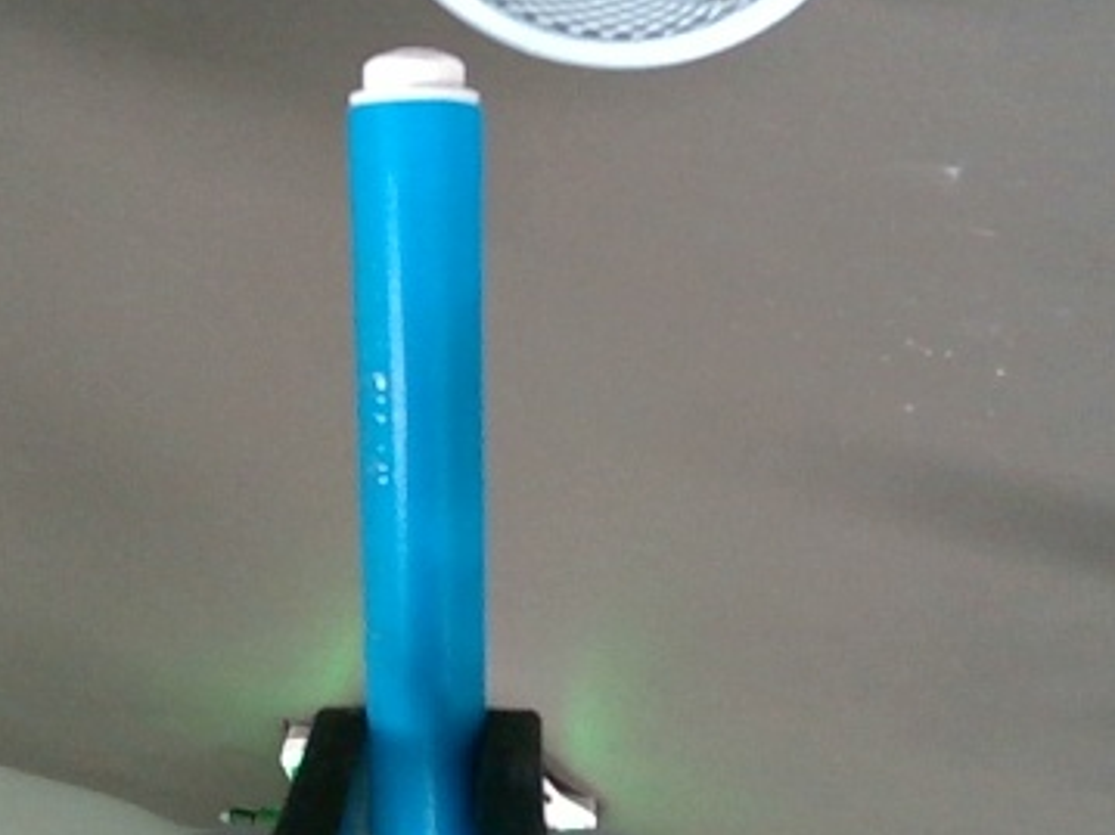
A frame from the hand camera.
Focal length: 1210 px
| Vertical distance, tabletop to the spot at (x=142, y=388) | 0 centimeters |
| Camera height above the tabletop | 30 centimeters |
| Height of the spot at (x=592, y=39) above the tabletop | 10 centimeters |
